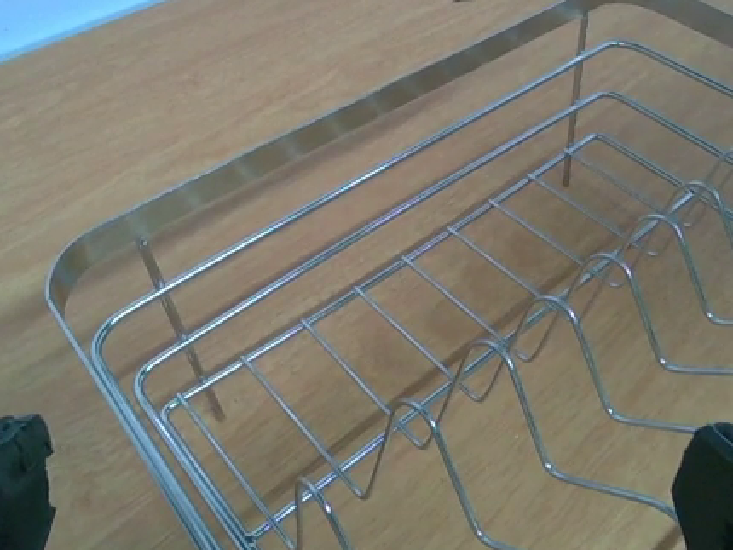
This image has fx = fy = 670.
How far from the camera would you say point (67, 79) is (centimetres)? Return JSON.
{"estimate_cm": 44.5}
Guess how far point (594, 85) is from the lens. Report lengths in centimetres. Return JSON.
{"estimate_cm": 45.0}
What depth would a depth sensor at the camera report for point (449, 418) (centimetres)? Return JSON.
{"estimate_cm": 29.5}
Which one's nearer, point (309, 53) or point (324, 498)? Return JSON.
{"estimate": "point (324, 498)"}
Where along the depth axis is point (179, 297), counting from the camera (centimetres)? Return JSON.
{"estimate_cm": 33.3}
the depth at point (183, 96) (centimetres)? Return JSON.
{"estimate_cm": 43.6}
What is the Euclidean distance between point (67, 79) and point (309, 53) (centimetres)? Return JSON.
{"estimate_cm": 16.8}
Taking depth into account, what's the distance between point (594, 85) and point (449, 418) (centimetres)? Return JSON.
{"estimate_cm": 27.4}
